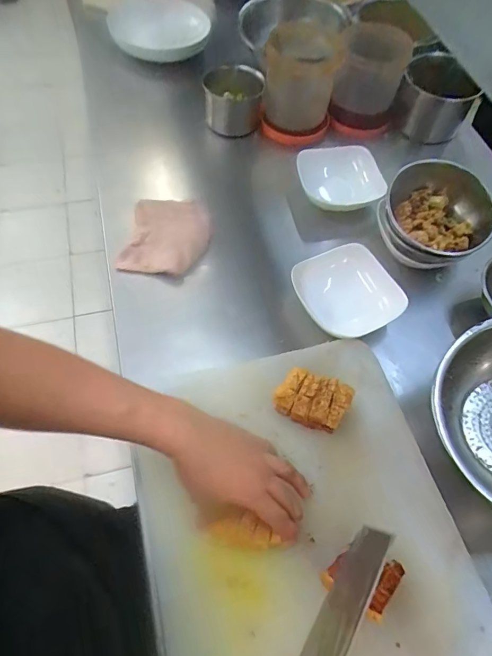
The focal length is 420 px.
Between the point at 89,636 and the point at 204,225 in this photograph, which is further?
the point at 204,225

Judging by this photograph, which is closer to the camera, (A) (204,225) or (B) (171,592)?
(B) (171,592)

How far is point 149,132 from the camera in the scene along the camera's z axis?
3.775 ft

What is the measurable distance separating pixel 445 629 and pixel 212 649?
9.50 inches

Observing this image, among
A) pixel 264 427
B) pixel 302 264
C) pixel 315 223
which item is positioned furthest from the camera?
pixel 315 223

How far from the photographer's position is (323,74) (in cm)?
79.6

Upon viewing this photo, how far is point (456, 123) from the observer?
86.8 cm

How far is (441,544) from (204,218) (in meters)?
0.57

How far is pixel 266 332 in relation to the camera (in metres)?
0.65

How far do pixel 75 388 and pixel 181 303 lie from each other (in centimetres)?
31.9

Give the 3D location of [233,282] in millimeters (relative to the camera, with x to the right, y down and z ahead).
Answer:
(-21, -74, 676)

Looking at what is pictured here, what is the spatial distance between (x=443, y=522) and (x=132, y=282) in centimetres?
54.2

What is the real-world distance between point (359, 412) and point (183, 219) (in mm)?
416

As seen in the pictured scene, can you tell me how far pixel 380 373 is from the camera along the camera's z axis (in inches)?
24.17

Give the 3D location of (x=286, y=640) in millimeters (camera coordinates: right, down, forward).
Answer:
(41, 319, 423)

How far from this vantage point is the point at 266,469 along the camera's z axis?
433mm

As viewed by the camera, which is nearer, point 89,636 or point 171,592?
point 89,636

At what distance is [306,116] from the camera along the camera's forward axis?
85.1 centimetres

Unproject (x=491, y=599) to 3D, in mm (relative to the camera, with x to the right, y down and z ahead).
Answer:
(281, 312, 477)

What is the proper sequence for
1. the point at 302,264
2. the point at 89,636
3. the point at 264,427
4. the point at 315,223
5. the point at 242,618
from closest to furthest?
1. the point at 89,636
2. the point at 242,618
3. the point at 264,427
4. the point at 302,264
5. the point at 315,223

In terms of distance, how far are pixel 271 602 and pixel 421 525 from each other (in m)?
0.19

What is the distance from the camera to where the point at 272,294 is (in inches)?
26.50

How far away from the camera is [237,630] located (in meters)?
0.43
